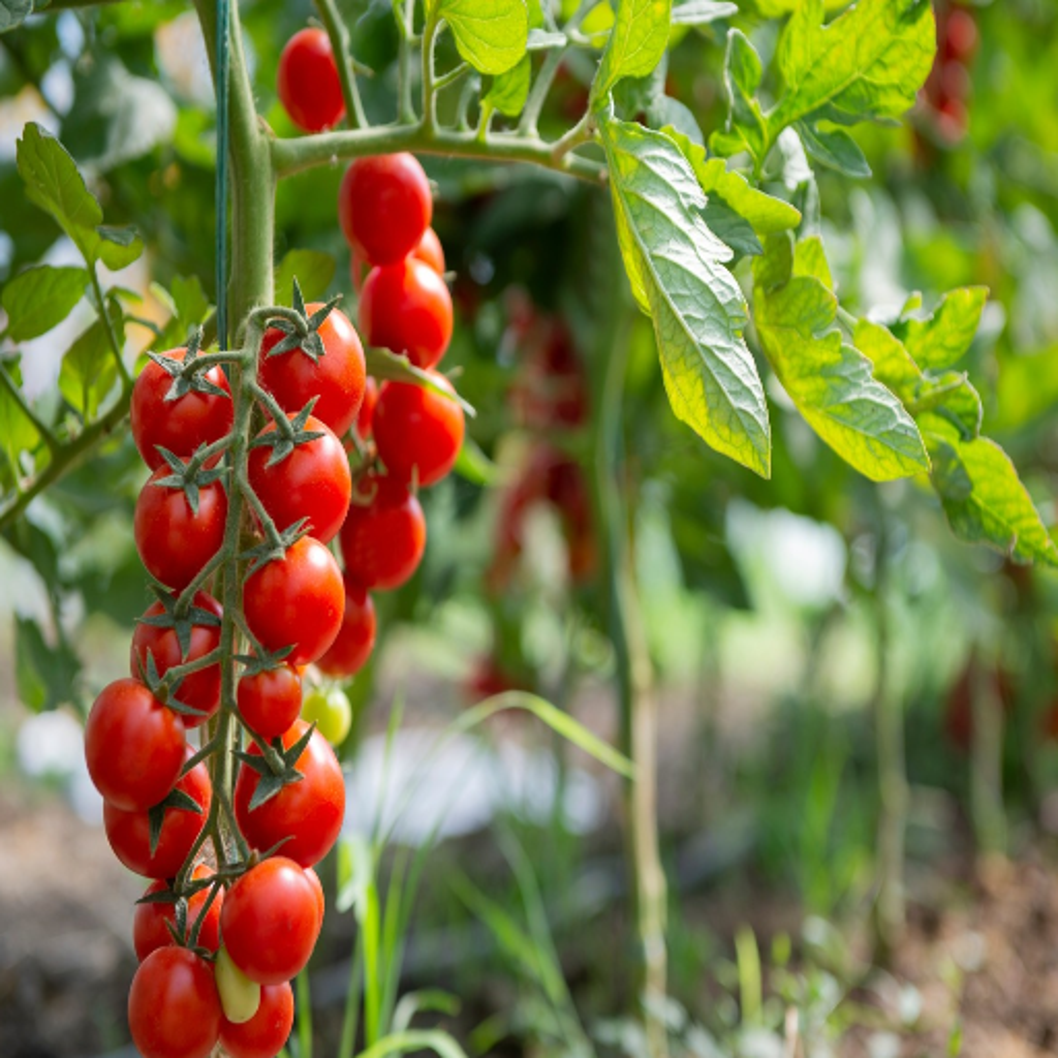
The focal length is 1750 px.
What is the depth value of the shaded leaf near 685,292?
=> The distance from the camera to the shaded leaf near 685,292 is 595 mm.
What is the depth value of the green tomato near 236,990?
=> The distance from the camera to the green tomato near 236,990 is 581 mm.
What is the depth value of the point at 249,486?
=> The distance from the camera to the point at 249,486 is 569 mm.
